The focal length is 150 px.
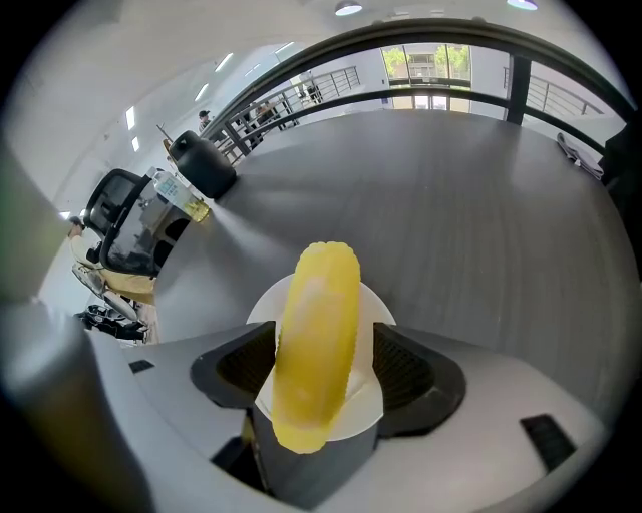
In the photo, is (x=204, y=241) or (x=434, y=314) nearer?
(x=434, y=314)

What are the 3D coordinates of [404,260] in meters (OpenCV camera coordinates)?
(0.083, 0.007, 0.138)

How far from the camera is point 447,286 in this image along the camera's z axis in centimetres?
11.1

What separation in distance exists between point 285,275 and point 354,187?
157 millimetres

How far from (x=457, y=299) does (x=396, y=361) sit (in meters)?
0.10

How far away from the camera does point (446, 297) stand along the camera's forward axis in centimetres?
10.8

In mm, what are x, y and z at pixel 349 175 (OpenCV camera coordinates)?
(47, -125, 227)

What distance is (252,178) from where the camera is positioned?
373mm

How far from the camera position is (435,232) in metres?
0.14

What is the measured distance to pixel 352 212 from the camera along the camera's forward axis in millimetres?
190

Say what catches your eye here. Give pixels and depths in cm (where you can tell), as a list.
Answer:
- black flask (201, 165): 32.1 cm
- clear bottle (181, 200)
- small white plate (263, 311)
- yellow corn cob (319, 341)

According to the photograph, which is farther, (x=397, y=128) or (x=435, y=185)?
(x=397, y=128)

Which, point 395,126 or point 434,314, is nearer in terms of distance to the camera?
point 434,314

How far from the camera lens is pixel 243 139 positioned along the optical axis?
0.76m

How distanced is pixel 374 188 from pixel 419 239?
9.7cm

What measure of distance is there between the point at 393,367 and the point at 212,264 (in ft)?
1.06

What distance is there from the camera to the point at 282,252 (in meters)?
0.20

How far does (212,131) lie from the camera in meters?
0.73
